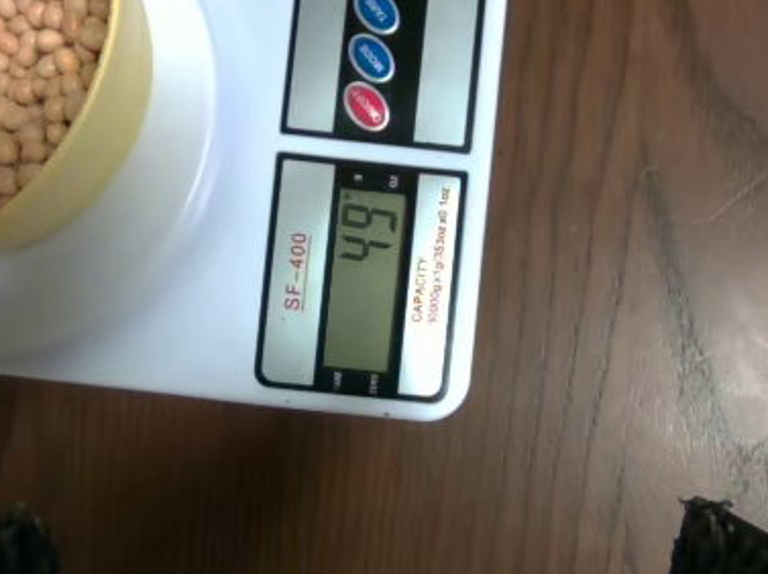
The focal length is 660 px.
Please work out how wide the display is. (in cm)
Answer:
2.0 cm.
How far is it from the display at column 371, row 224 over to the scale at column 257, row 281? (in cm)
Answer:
3.8 cm.
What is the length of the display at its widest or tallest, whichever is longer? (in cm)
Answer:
5.2 cm.
